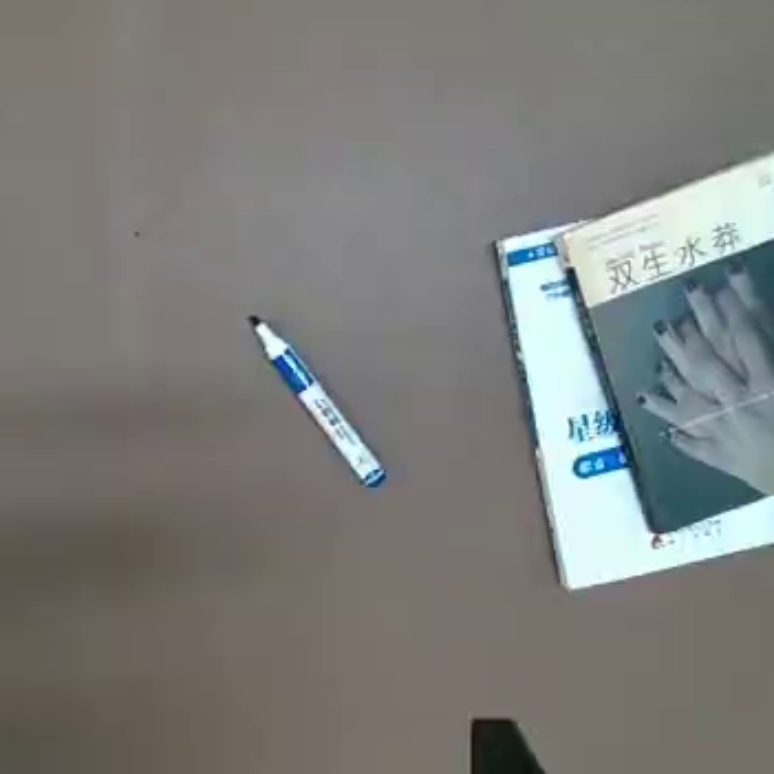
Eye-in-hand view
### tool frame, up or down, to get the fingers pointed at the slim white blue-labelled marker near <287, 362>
up

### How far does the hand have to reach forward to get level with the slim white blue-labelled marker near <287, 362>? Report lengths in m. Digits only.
0.400

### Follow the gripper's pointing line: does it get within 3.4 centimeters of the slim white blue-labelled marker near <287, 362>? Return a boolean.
False

